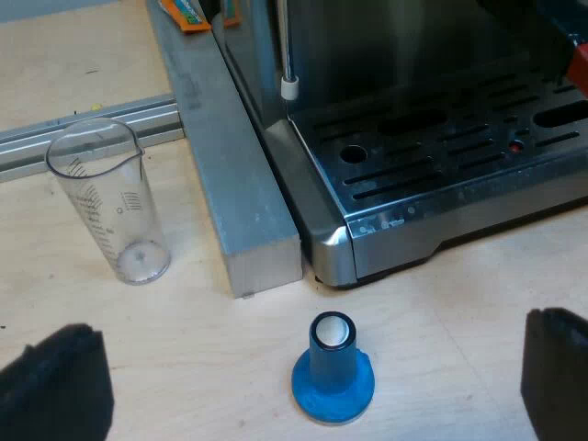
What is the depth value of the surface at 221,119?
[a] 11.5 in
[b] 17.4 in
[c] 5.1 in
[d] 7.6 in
[b]
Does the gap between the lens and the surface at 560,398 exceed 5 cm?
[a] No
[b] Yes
[b]
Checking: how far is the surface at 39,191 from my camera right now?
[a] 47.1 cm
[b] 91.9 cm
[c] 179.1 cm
[a]
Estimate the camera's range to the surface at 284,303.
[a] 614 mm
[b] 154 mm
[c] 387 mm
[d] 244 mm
[c]
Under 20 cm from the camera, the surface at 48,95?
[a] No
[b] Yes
[a]
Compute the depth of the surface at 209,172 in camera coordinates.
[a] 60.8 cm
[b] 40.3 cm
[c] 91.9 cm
[b]
